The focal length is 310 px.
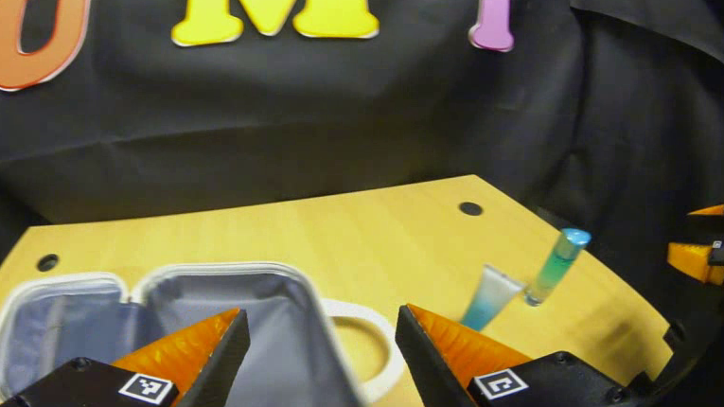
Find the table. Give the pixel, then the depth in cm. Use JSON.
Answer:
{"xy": [327, 239], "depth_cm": 44.8}

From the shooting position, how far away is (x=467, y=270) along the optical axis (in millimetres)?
397

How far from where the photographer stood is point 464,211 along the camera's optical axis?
1.766 ft

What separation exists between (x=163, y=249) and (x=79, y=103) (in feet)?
1.046

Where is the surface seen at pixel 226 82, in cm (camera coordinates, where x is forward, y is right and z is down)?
(39.1, -20.4, -21.0)

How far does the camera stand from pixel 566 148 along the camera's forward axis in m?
0.702

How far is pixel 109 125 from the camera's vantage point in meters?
0.342

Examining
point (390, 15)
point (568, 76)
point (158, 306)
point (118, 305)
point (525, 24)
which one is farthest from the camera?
point (568, 76)

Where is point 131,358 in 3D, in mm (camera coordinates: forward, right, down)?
(71, -81, 68)

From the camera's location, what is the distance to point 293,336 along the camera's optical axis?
0.281 metres

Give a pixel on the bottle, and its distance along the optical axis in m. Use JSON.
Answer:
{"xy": [555, 263], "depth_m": 0.312}

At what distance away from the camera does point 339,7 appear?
0.386 meters

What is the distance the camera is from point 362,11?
40.2 centimetres

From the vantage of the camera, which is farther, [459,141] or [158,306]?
[459,141]

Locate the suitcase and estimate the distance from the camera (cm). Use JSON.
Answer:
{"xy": [274, 372], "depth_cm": 24.1}

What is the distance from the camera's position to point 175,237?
41.6cm

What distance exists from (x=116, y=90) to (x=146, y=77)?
5.8 centimetres

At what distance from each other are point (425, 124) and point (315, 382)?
1.697ft

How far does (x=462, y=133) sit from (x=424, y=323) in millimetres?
567

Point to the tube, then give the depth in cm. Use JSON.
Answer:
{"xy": [491, 296], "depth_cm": 25.3}

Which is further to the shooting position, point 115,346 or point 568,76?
point 568,76
